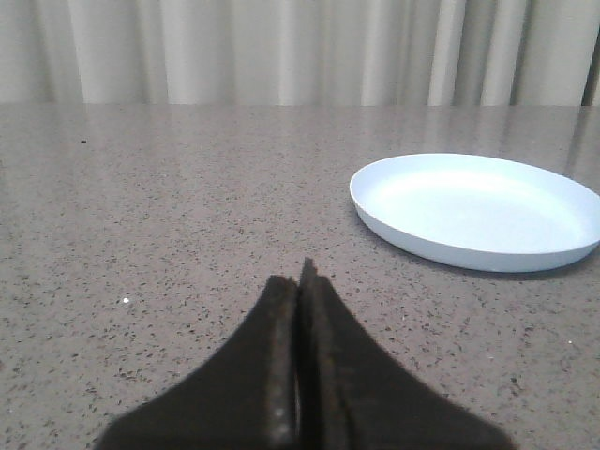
<question>How far from the camera would you say the spot at (584,408) is (cm)? Round it. Leave out the unit.</question>
<answer>19</answer>
<question>Please tell me the depth of the spot at (338,43) as seen from the camera. (Unit: cm) Round it. Leave out the unit.</question>
<answer>71</answer>
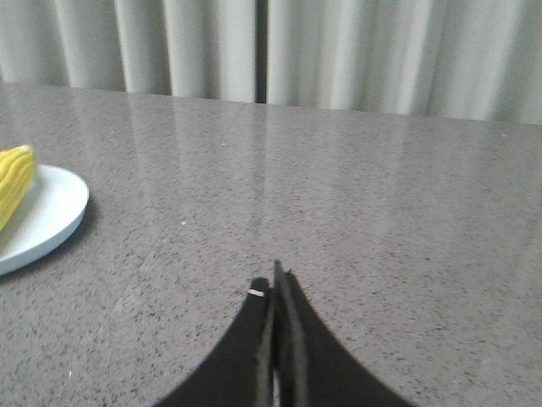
<question>How far from the camera would you say the spot at (456,148) is (cm)? Round it. Leave out the unit.</question>
<answer>60</answer>
<question>Please tell me the depth of the spot at (465,208) as seen from the camera. (Unit: cm) Round it. Leave out the unit.</question>
<answer>45</answer>
